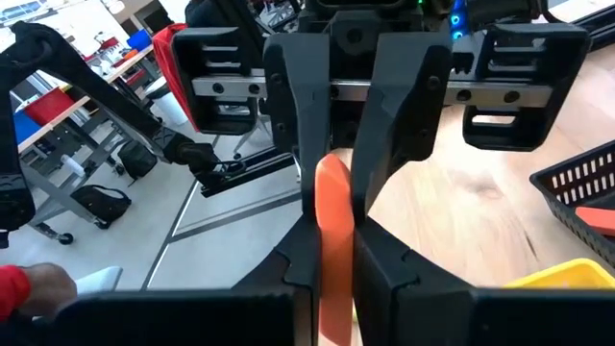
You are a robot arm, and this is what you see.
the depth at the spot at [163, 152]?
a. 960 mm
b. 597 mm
b
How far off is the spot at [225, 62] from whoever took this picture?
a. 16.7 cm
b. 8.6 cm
a
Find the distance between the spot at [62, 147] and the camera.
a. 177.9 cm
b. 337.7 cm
b
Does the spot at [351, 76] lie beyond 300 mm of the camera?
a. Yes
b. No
b
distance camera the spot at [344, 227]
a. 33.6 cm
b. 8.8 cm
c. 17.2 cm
b
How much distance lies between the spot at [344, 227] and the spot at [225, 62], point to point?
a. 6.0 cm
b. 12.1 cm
b
